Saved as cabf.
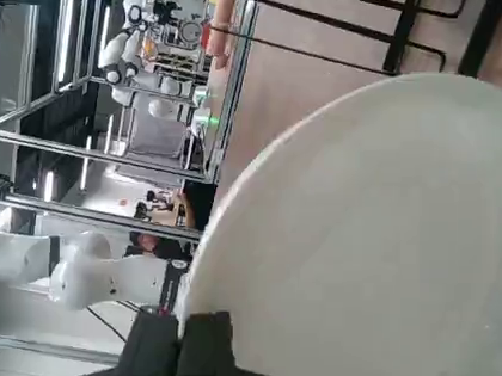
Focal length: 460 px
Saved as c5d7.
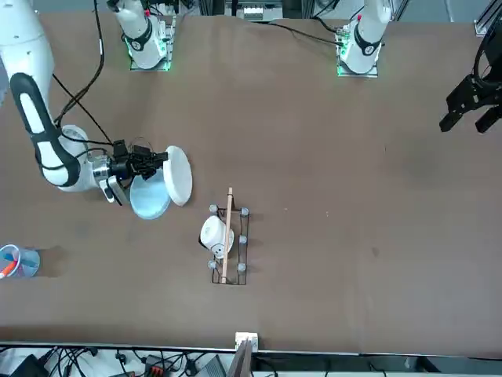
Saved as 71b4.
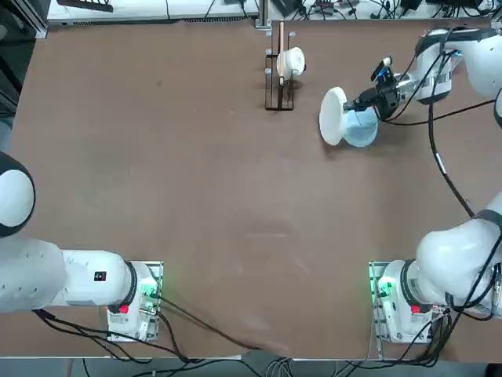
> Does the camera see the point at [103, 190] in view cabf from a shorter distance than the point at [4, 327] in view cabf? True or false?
false
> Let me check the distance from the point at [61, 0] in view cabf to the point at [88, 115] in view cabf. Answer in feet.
around 4.7 ft
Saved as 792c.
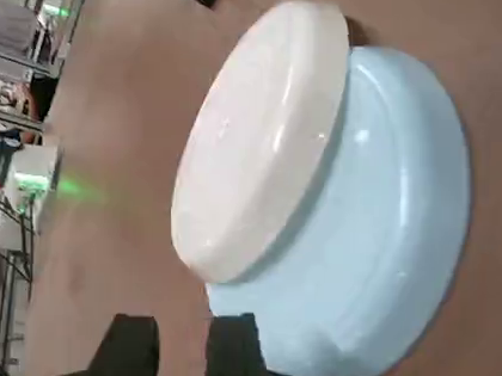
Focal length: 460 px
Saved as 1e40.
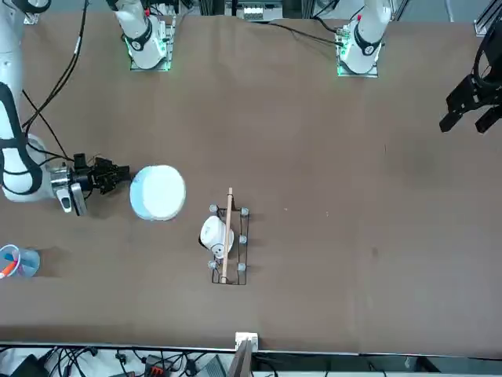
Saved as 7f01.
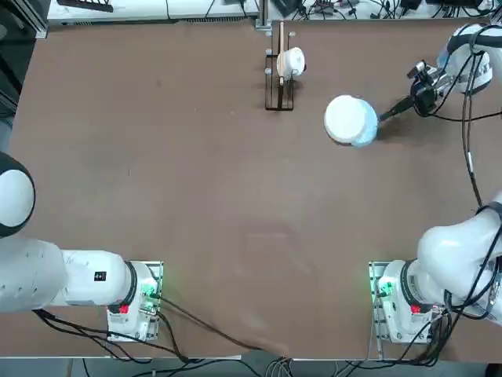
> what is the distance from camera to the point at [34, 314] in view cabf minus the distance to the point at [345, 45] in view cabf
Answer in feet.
around 14.5 ft
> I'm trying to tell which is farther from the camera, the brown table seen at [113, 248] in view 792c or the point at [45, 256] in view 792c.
the point at [45, 256] in view 792c
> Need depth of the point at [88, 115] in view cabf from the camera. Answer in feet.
around 19.1 ft
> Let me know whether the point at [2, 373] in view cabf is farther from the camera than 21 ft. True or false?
false
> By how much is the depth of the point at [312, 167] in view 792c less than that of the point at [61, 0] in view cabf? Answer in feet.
15.6 ft
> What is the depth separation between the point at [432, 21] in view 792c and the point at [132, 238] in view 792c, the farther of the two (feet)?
around 0.9 ft
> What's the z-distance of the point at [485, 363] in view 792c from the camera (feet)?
around 0.5 ft
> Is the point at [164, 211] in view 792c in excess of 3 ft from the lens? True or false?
false
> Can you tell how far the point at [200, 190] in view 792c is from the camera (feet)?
around 0.9 ft
